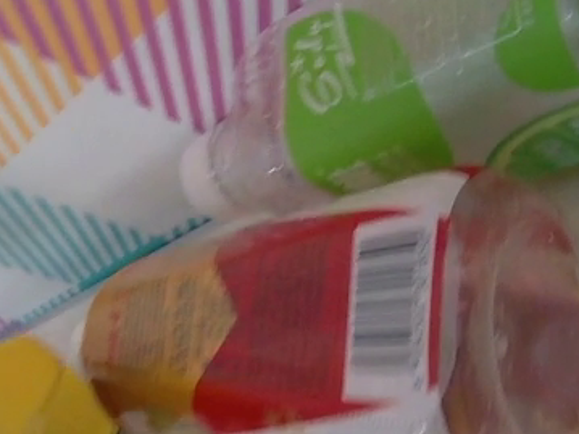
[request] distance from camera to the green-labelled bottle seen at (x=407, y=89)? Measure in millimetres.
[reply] I'd say 144 millimetres.
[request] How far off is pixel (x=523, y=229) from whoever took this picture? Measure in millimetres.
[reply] That's 130 millimetres.
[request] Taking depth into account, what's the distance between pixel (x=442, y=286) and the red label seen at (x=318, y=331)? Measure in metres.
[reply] approx 0.030 metres
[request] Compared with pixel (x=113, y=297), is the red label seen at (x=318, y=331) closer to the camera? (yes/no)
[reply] Yes.
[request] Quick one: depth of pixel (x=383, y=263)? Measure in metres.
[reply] That's 0.123 metres.
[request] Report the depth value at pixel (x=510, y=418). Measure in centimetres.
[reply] 11.8 centimetres.
